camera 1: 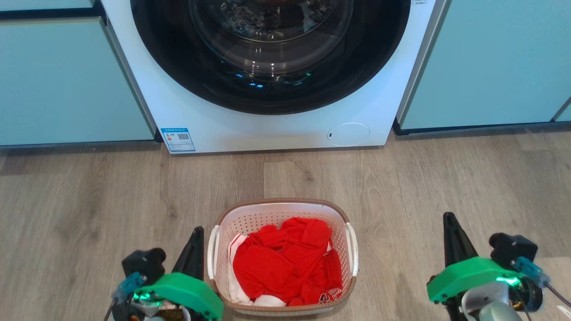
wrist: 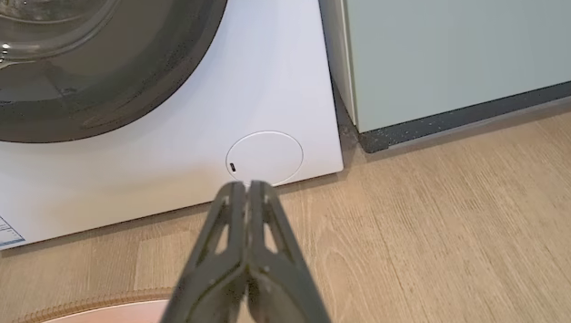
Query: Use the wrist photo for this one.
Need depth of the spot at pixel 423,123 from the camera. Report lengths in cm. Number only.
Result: 67.6
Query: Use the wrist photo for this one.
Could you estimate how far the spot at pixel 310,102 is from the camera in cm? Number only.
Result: 59.2
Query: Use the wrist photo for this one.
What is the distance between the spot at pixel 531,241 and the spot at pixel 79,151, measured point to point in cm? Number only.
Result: 59.4
